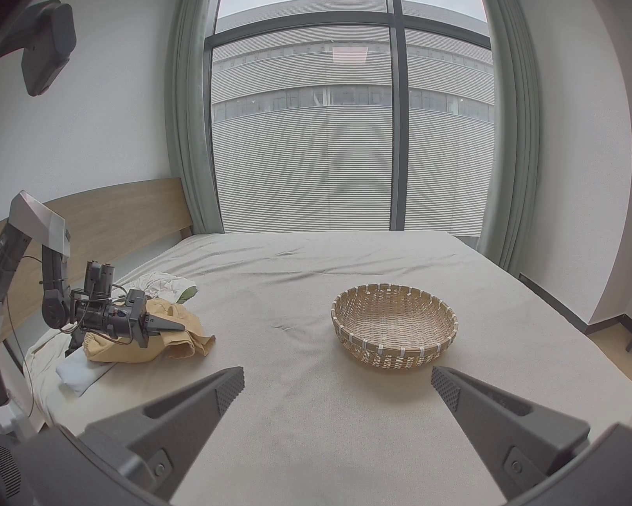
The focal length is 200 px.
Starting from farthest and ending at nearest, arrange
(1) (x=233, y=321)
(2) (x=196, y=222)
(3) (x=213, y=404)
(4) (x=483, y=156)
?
(2) (x=196, y=222), (4) (x=483, y=156), (1) (x=233, y=321), (3) (x=213, y=404)

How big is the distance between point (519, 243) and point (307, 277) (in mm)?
1571

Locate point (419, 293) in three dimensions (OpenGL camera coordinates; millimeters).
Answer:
(272, -106, -487)

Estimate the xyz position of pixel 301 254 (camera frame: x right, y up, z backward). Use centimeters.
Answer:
(-7.1, -0.8, -98.7)

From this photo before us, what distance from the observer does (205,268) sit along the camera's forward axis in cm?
88.7

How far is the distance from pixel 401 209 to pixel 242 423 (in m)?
1.41

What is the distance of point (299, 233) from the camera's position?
1.39 meters

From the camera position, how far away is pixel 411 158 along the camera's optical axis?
47.68 inches

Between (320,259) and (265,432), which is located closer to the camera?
(265,432)

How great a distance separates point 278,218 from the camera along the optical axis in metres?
1.56

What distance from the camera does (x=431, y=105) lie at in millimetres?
1066

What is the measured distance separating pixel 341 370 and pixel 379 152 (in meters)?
1.42

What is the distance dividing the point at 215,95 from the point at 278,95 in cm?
54.7

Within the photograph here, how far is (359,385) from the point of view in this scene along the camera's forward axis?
0.32 meters

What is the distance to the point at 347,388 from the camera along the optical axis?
0.32 m

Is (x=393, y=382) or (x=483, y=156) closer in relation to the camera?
(x=393, y=382)

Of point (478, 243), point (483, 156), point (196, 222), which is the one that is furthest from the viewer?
point (196, 222)

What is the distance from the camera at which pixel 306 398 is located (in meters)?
0.31

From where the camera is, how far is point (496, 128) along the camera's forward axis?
0.95 metres

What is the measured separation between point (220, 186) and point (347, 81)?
1223mm

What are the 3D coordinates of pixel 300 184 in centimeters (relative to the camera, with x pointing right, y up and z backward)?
(-11.9, 50.1, -146.6)

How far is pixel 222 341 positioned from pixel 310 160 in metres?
1.30

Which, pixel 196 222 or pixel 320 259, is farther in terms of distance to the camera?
pixel 196 222
